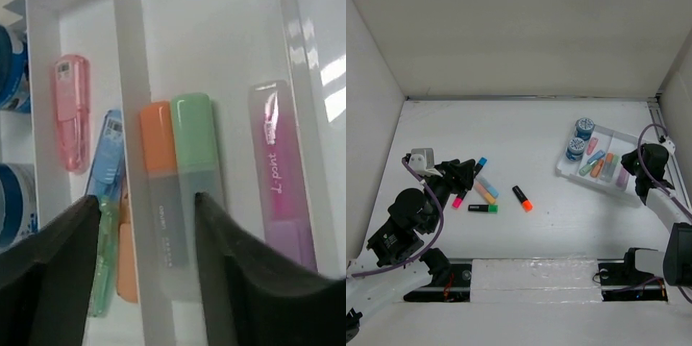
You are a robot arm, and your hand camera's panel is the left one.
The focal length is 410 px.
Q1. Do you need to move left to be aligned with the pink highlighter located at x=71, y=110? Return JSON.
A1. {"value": true}

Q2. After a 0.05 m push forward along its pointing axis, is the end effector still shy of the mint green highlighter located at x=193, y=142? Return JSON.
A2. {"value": true}

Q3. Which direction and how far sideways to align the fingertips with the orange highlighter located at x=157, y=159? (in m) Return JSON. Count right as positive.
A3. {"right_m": 0.003}

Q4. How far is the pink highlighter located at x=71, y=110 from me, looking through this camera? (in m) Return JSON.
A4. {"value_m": 0.297}

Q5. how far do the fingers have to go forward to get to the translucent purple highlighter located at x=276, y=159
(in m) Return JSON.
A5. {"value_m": 0.054}

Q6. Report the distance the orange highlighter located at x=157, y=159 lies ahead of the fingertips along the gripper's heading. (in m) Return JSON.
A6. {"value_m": 0.073}

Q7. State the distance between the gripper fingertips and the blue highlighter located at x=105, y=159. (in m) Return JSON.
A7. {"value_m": 0.129}

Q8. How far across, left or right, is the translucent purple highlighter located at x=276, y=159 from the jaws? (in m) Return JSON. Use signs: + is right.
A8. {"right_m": 0.066}

